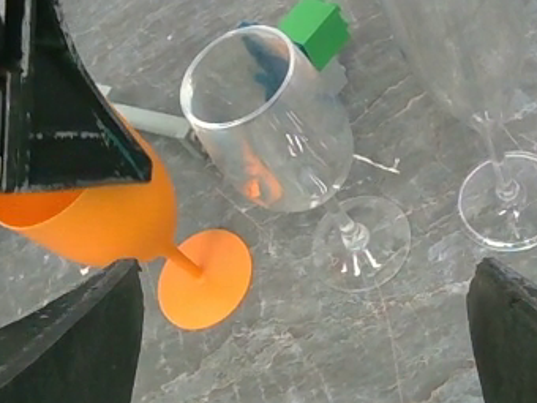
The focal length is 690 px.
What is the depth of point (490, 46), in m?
0.279
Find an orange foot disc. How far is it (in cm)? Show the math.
Position in the image: (196, 299)
Opposite edges: (171, 321), (240, 239)
Size in pixels = sqrt((240 - 171)^2 + (321 - 239)^2) = 107 px
Real size ≈ 7.4 cm
Depth = focal length * real size / size in pixels = 690 * 7.4 / 107 = 47.7 cm
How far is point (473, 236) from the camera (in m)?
0.420
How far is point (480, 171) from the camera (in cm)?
44.0
